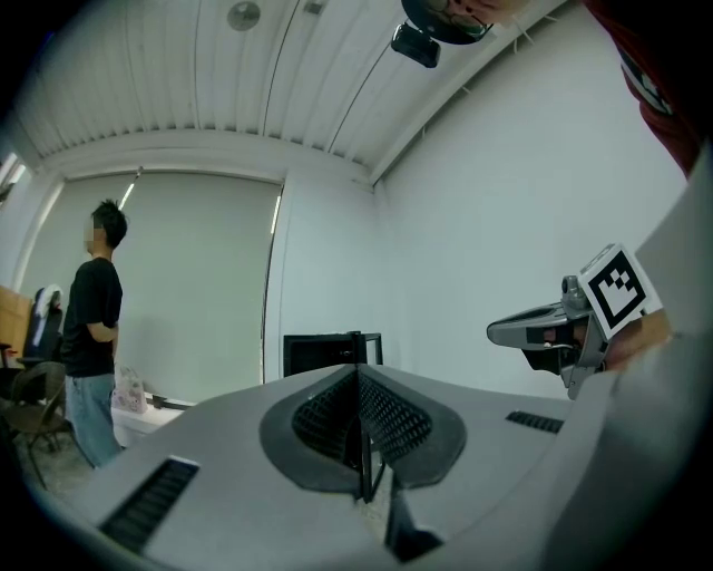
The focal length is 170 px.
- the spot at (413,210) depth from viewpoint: 149 cm.
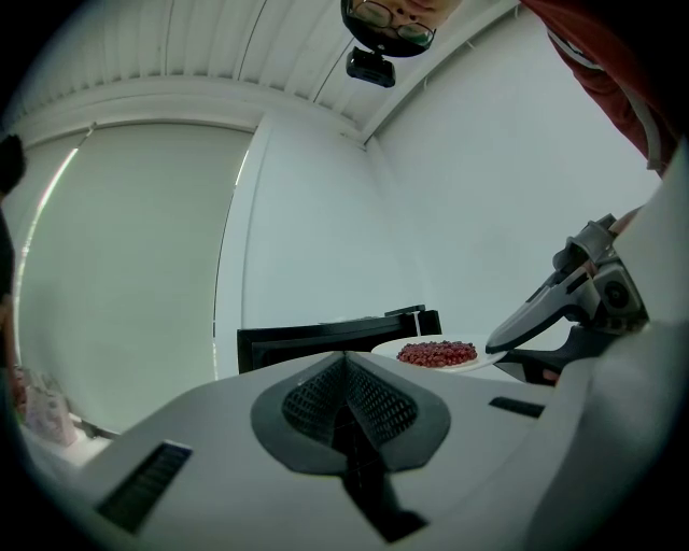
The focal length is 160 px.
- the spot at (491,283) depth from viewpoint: 66 cm.
